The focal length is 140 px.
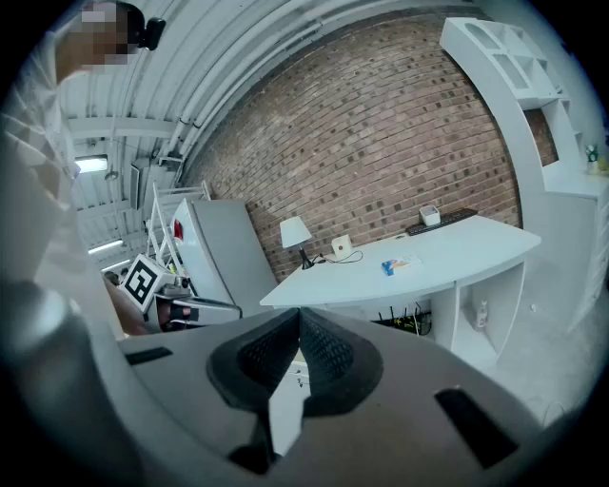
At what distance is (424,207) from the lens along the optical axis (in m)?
0.74

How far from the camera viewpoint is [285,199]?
1173 millimetres

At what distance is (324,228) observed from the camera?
1.09m

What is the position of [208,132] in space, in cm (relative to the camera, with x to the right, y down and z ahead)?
(-120.2, -135.0, 139.4)

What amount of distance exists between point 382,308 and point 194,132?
2501mm

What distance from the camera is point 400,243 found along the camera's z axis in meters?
0.70

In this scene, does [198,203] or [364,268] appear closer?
[364,268]

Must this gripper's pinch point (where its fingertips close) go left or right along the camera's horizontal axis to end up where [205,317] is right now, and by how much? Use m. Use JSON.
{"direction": "left", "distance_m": 0.135}

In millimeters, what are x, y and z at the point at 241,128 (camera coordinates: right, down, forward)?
(-626, -1108, 1183)

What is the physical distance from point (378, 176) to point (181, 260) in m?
1.79

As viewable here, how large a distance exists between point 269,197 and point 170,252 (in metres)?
1.07

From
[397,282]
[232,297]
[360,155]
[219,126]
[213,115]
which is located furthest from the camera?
[219,126]

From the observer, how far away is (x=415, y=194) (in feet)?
2.49

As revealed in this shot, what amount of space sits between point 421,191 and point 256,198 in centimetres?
131.5

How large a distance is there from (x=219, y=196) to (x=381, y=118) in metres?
1.75

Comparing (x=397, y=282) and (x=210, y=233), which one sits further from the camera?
(x=210, y=233)

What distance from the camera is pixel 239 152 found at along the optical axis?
4.150ft

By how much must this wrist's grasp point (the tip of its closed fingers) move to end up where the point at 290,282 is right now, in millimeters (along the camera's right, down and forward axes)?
(-71, 209, 745)

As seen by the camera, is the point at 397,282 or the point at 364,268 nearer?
the point at 397,282

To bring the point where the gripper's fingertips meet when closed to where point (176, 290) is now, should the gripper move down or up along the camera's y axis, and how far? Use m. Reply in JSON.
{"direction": "down", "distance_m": 0.032}

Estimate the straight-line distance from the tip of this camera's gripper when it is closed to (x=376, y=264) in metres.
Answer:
0.61

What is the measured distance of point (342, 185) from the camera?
0.95 meters

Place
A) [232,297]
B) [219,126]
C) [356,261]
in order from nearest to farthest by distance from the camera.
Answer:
[356,261] → [232,297] → [219,126]

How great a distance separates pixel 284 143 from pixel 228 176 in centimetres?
75.3

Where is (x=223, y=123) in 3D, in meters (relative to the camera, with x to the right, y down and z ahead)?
(-0.920, -1.327, 1.266)

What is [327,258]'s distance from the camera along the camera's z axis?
3.336ft

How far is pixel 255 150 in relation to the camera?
3.865ft
